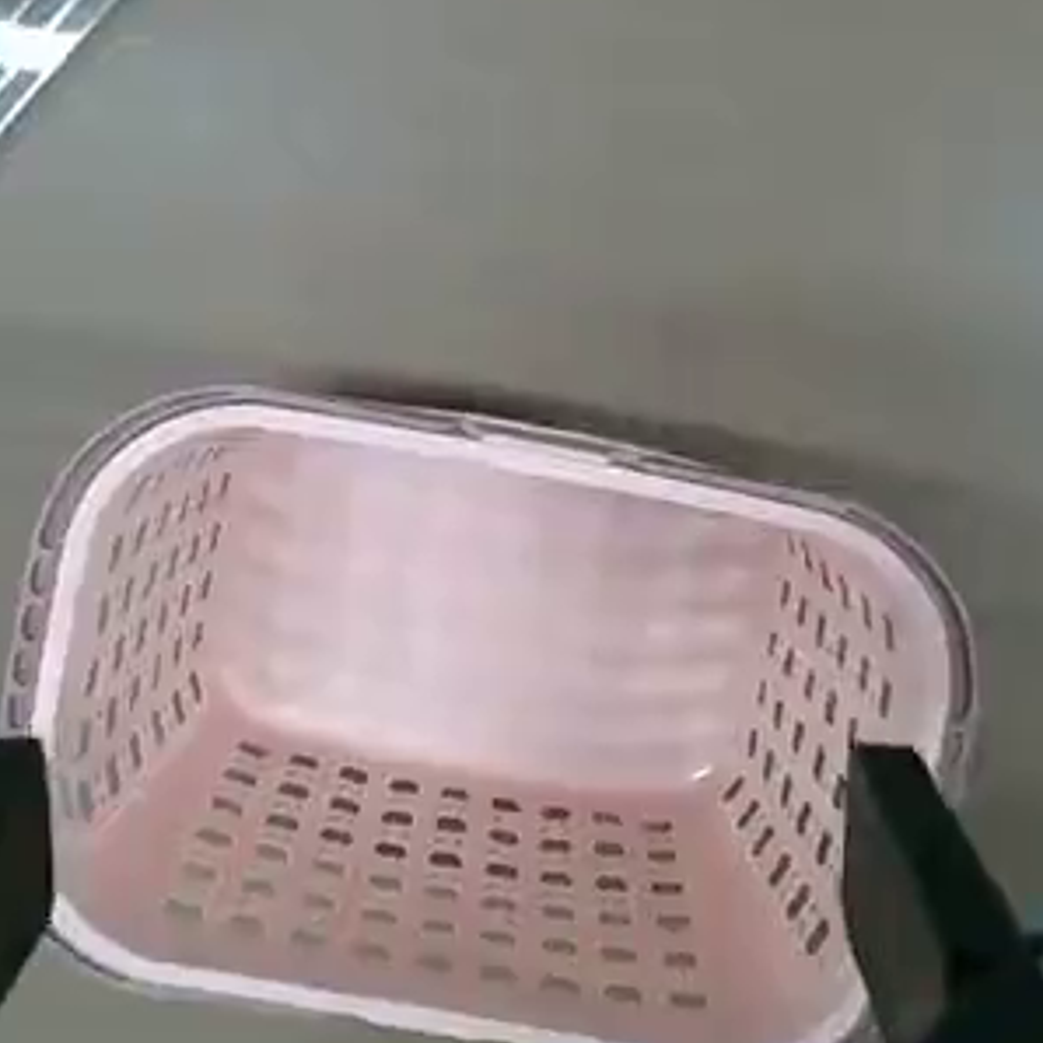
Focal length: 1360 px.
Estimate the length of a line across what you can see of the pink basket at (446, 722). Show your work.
True size ≈ 20.1 cm
Opposite edges: (432, 1029), (536, 432)
Apparent size = √((536 - 432)² + (1029 - 432)²) = 606 px
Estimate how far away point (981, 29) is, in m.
0.583
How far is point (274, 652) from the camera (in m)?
0.598
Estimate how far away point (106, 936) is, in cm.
43.5
